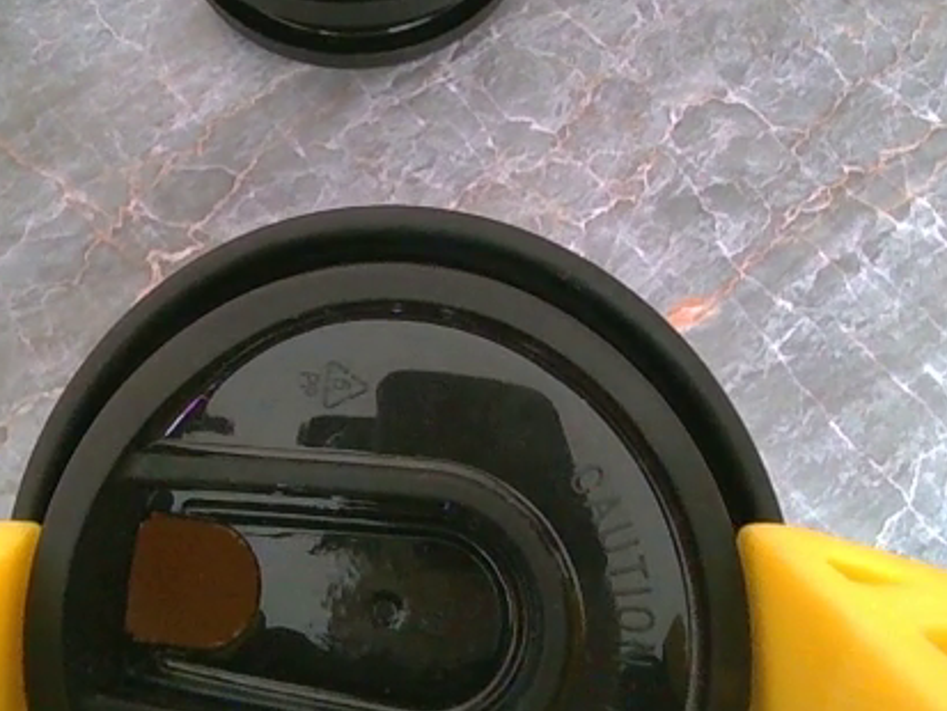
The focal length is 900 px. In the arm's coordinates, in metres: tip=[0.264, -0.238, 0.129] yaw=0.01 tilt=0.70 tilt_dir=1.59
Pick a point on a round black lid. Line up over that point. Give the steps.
Round black lid: pixel (388, 443)
Spot straight below the gripper: (387, 569)
Error right in the picture ≈ 0.000 m
Error up in the picture ≈ 0.013 m
Picture right, in the arm's axes = (cos(yaw), sin(yaw)) = (cos(0.01), sin(0.01)) = (1.000, 0.010)
Picture up, in the arm's axes = (-sin(yaw), cos(yaw)) = (-0.010, 1.000)
Move = error right * picture right + error up * picture up = 0.000 * (1.000, 0.010) + 0.013 * (-0.010, 1.000) = (0.000, 0.013) m
Goal = tip + move = (0.264, -0.238) + (0.000, 0.013) = (0.264, -0.225) m
Length of the move = sqrt(0.000^2 + 0.013^2) = 0.013 m
Lined up already (within 0.02 m)? 0.013 < 0.02, so yes
